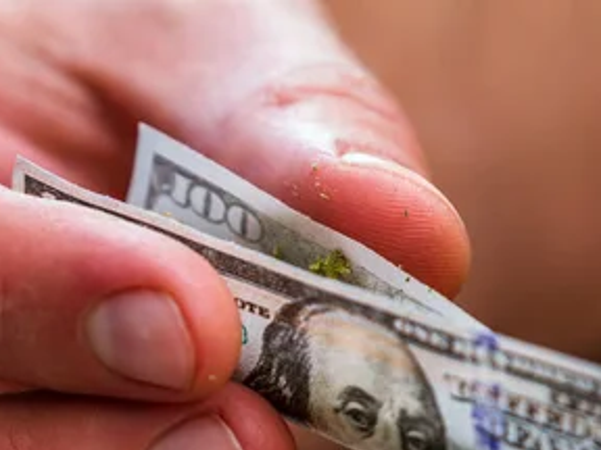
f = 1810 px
Question: Are the camera and the hundred dollar bill at [266, 221] separated by more than 0.09 m? (yes/no)
Answer: yes

Question: Is point [92, 273] less than 0.4 m from the camera? (yes/no)
Answer: yes

Question: Which has the larger distance to the camera, point [241, 146] or point [71, 53]?
Answer: point [71, 53]

